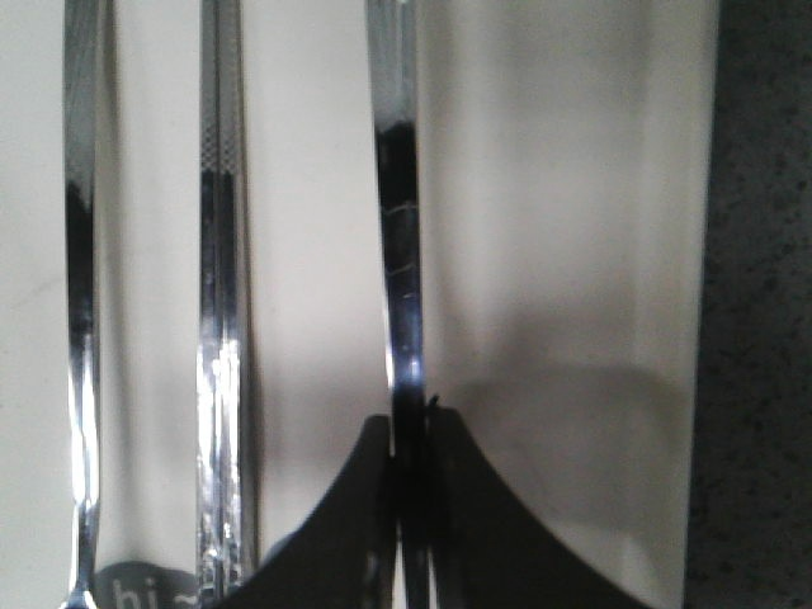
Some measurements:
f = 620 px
(1) On which side, left or right, of the fingers is the thin shiny metal handle at (x=226, y=533)?
Solution: left
(2) camera image wise should i go up or down to be aiming at the thin shiny metal handle at (x=226, y=533)
Solution: down
